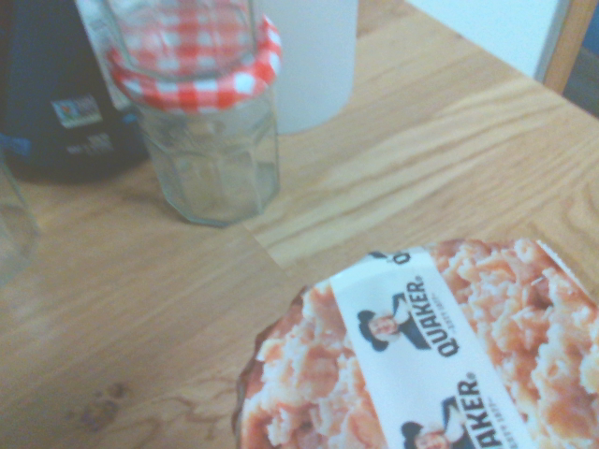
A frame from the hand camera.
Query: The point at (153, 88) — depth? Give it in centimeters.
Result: Looks like 25.8 cm.
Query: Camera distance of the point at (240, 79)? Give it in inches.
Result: I'd estimate 10.3 in.
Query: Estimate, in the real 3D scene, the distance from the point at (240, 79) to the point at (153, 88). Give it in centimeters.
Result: About 3.9 cm apart.
